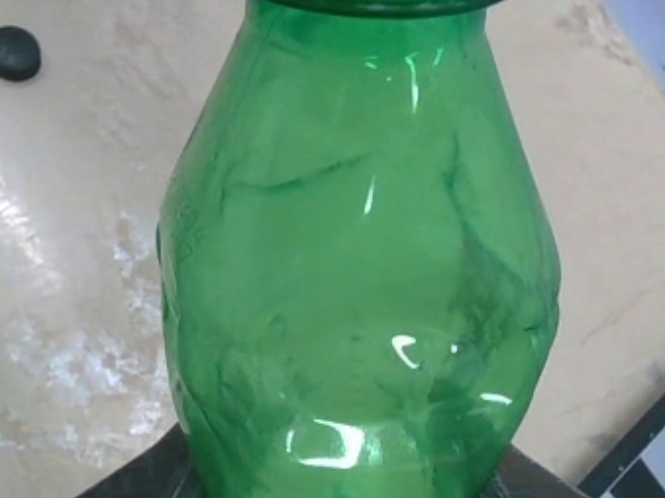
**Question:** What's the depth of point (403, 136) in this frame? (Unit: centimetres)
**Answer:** 8.3

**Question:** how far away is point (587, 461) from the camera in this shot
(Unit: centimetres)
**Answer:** 49.9

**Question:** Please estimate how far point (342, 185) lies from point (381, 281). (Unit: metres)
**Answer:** 0.011

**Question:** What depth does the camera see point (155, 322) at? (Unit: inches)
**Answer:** 17.2

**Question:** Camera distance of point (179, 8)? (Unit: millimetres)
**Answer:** 509

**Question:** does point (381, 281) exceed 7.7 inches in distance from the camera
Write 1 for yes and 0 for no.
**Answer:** 0

